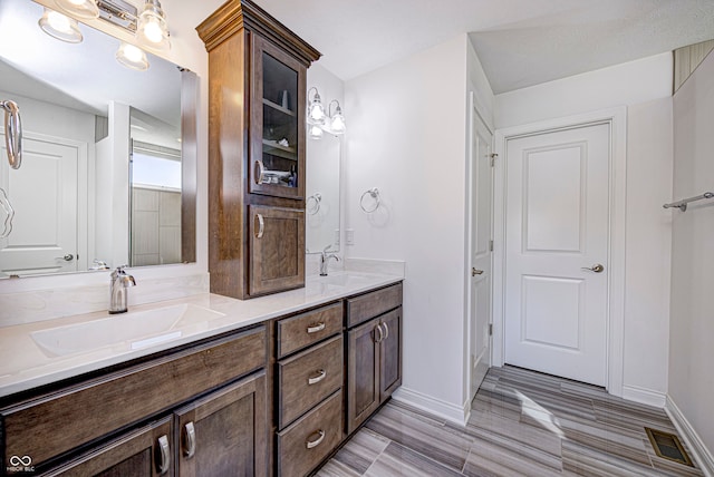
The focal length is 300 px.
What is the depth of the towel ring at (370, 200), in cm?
224.8
